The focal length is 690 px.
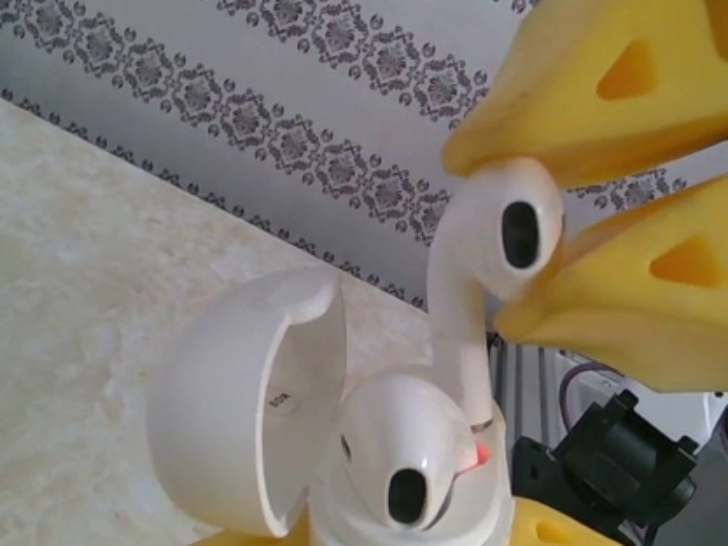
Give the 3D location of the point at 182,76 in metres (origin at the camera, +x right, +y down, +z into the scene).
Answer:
(-0.198, -0.216, 0.770)

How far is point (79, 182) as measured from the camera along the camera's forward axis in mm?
674

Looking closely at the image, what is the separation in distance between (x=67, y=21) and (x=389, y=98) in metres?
0.36

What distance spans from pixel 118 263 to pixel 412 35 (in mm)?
362

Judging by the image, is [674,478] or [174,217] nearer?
[674,478]

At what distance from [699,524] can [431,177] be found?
44.4 cm

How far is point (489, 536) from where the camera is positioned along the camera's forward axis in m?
0.07

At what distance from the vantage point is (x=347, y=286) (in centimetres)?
72.5

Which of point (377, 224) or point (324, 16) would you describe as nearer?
point (324, 16)

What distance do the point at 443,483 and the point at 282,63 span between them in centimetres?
72.4

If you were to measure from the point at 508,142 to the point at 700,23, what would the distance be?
0.02 metres

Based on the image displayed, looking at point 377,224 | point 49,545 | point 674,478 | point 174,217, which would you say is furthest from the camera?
point 377,224

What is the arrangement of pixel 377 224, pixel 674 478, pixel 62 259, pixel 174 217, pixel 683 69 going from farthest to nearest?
1. pixel 377 224
2. pixel 174 217
3. pixel 62 259
4. pixel 674 478
5. pixel 683 69

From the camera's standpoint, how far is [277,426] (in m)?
0.07

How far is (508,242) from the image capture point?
2.62 inches

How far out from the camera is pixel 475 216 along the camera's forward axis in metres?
0.07

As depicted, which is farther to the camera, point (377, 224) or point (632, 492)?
point (377, 224)

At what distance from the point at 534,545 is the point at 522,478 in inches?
20.95

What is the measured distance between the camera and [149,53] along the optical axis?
76.7cm

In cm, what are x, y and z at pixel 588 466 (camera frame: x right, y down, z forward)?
(15.6, 13.4, 46.5)

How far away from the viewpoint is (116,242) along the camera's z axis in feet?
2.05

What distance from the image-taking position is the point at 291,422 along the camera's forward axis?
0.07 meters

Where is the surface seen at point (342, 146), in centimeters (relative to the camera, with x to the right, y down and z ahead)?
(-2.3, -13.9, 76.7)
